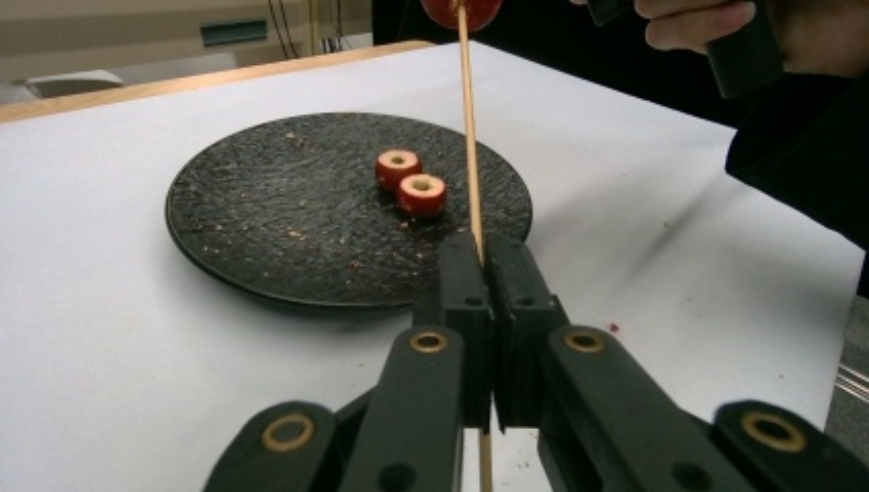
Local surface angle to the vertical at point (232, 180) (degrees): 75
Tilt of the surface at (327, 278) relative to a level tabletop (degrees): 16
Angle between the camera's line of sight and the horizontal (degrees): 38
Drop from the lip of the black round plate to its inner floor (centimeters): 1.4
